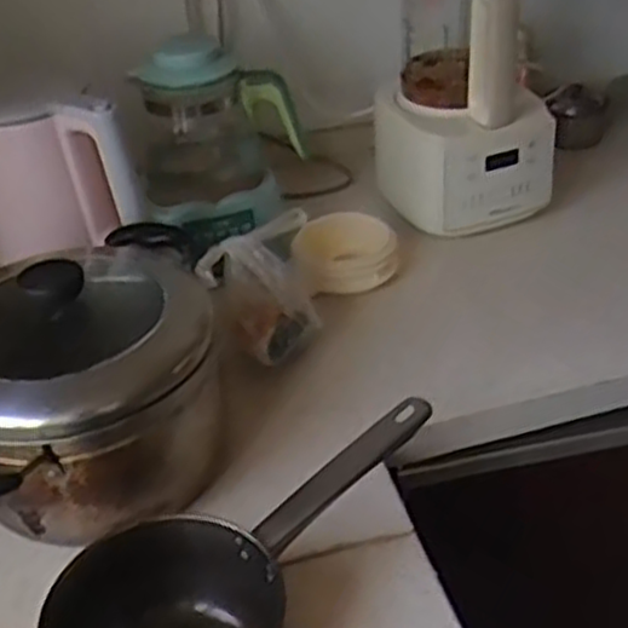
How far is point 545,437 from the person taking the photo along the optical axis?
88.6 centimetres

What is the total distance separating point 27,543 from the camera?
2.382 feet

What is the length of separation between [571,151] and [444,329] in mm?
485

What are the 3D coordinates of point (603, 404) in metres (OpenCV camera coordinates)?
(0.290, 0.091, 0.867)

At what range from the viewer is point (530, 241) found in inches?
42.00

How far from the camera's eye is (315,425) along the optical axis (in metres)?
0.85

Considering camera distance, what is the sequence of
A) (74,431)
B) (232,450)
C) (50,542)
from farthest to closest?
(232,450) → (50,542) → (74,431)

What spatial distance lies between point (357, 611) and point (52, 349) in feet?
1.17

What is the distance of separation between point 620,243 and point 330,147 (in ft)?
1.44

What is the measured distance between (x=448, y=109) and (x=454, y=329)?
0.912 ft

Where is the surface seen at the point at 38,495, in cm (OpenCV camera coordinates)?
(-21.1, 13.9, 67.6)

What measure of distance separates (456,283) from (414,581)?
388mm

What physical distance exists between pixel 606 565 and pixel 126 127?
0.88 metres

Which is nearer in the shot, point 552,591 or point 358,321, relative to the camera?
point 358,321

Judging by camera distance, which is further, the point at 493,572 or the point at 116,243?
the point at 493,572

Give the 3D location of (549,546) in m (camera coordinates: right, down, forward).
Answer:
(0.339, 0.333, 1.237)

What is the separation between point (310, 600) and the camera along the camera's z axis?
0.68 metres

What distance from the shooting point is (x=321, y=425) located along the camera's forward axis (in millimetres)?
853

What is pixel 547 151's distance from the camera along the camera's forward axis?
102.9cm

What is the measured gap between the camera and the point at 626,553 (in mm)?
1223

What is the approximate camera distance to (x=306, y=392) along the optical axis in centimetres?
87.6

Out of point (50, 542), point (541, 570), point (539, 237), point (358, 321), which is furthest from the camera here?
point (541, 570)

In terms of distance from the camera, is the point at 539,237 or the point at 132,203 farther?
the point at 539,237
